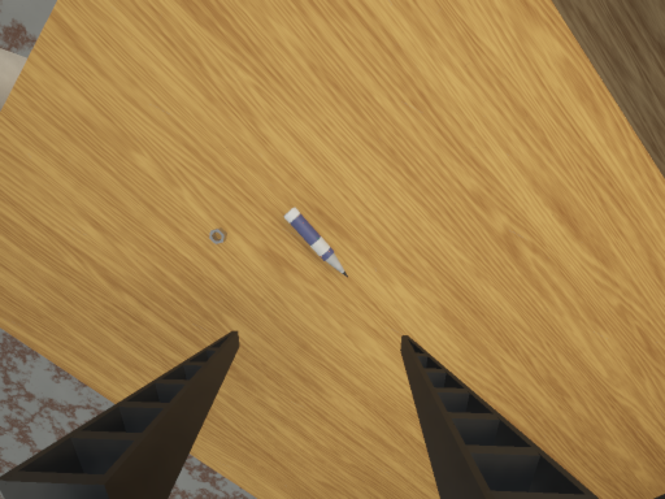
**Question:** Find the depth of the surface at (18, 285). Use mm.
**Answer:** 325 mm

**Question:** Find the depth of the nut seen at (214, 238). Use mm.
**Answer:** 292 mm

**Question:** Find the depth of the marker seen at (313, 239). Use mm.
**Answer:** 277 mm

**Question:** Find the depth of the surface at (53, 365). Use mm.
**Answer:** 1143 mm

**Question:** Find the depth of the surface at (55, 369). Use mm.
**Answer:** 1150 mm

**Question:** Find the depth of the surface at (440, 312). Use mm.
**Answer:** 315 mm

